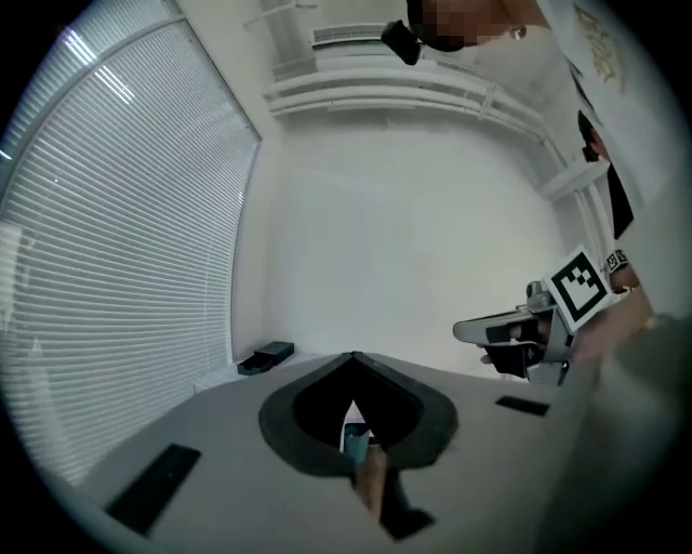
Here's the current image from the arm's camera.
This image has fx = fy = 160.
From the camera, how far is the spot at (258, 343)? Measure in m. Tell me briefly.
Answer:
The spot at (258, 343) sits 0.981 m from the camera.
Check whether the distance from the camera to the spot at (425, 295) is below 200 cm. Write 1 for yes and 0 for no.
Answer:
1
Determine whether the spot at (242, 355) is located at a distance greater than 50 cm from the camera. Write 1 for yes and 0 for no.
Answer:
1
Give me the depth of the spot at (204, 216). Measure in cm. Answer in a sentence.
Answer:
In camera coordinates, the spot at (204, 216) has a depth of 62.7 cm.
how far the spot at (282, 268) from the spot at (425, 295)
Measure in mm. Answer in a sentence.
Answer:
The segment joining the spot at (282, 268) and the spot at (425, 295) has a length of 949 mm.
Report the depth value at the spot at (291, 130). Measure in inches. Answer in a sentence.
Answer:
Relative to the camera, the spot at (291, 130) sits at a depth of 51.2 in.
